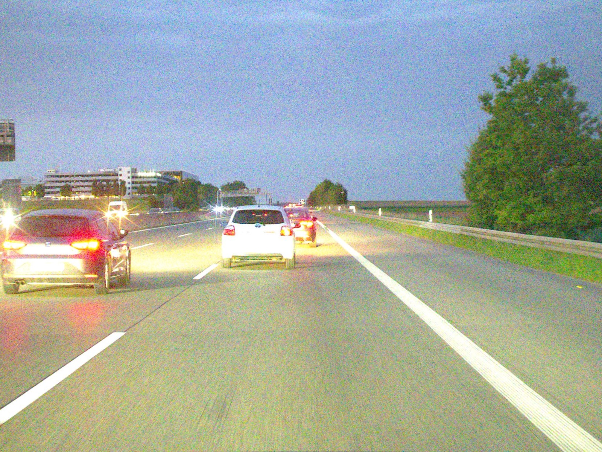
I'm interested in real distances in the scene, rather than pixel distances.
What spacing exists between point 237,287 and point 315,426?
49.8 feet

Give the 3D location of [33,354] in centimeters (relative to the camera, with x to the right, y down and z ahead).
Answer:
(-272, 130, 1312)

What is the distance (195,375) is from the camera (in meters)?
11.6

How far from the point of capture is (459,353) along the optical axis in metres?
13.4

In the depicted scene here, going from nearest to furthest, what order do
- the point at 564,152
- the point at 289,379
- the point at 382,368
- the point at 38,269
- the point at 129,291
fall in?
the point at 289,379 < the point at 382,368 < the point at 38,269 < the point at 129,291 < the point at 564,152

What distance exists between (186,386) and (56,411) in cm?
154

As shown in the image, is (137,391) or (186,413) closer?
(186,413)

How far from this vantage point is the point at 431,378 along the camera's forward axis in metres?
11.4

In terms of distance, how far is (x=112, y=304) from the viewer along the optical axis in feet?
64.1

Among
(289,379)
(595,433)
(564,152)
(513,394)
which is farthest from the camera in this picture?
(564,152)

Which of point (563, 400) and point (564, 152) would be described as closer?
point (563, 400)

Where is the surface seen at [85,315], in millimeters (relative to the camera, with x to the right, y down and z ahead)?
(-2994, 1225, 17916)

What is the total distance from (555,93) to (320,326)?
124 feet

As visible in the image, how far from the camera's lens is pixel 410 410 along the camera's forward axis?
382 inches

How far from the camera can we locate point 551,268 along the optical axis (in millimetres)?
30358

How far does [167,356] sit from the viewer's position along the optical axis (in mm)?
13025

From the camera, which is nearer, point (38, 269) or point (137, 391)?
point (137, 391)

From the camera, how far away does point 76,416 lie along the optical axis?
930 centimetres

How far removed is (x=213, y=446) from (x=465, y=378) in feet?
12.9

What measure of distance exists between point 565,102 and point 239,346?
4070 centimetres

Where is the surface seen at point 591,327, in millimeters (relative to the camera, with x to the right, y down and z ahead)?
(3672, 1266, 16268)

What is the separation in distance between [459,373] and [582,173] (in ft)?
135

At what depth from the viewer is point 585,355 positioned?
43.3ft
